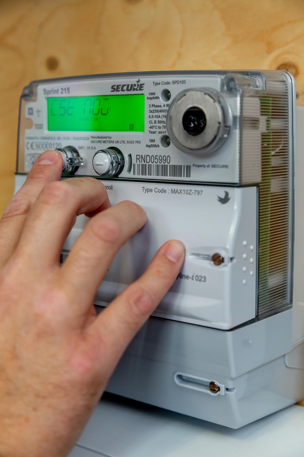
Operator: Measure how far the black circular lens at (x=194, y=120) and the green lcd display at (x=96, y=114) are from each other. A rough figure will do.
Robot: roughly 0.08 m
